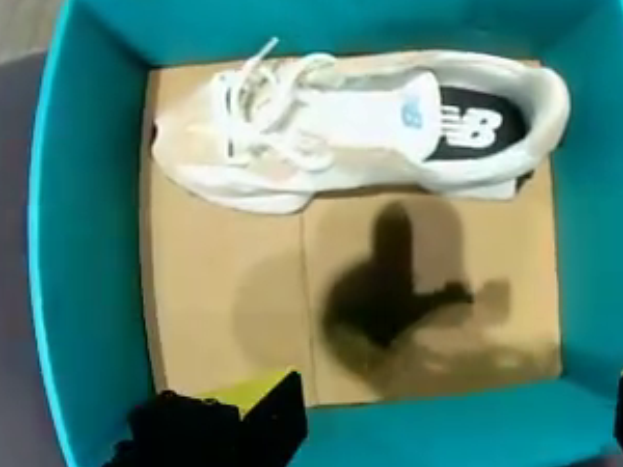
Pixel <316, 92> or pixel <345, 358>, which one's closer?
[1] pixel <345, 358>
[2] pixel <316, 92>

[2] pixel <316, 92>

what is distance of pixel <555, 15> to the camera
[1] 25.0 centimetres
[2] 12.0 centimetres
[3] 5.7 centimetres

[1] 25.0 centimetres

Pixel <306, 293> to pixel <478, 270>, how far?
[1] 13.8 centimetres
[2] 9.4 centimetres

[1] 13.8 centimetres

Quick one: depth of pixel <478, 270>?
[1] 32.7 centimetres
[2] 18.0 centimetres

[1] 32.7 centimetres

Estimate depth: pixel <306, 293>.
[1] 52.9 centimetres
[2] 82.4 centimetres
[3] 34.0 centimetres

[3] 34.0 centimetres

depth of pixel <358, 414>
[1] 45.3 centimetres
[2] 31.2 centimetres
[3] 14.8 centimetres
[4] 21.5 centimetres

[2] 31.2 centimetres

